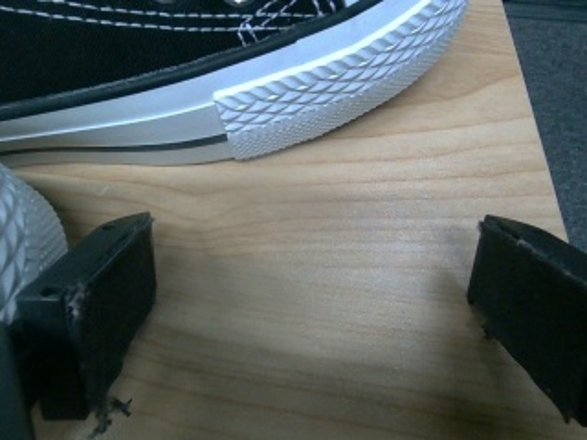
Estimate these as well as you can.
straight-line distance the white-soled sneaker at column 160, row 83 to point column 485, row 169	3.7 inches
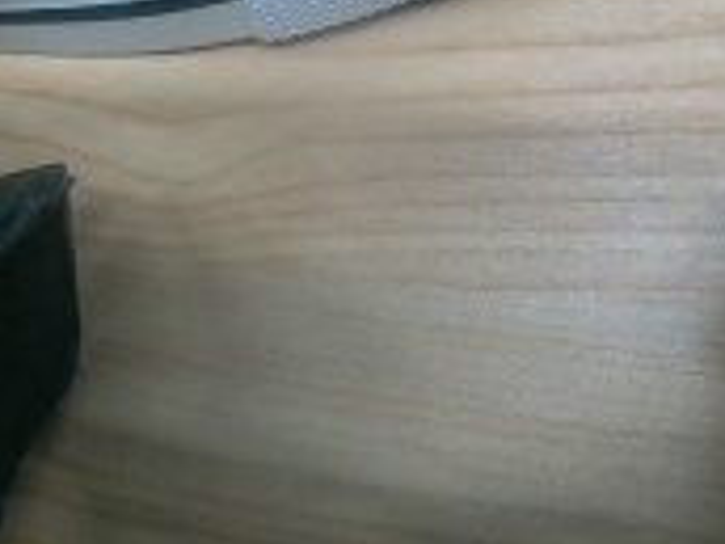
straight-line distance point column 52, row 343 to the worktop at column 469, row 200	2.0 inches
